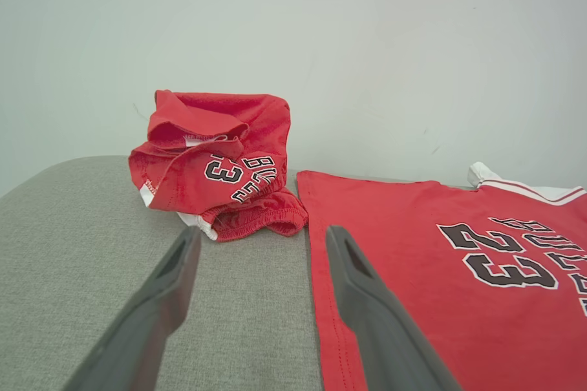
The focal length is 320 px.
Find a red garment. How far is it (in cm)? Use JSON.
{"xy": [207, 165], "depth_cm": 25.8}
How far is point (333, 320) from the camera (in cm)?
21.3
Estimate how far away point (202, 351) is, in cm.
19.4
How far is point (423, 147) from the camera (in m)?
0.594
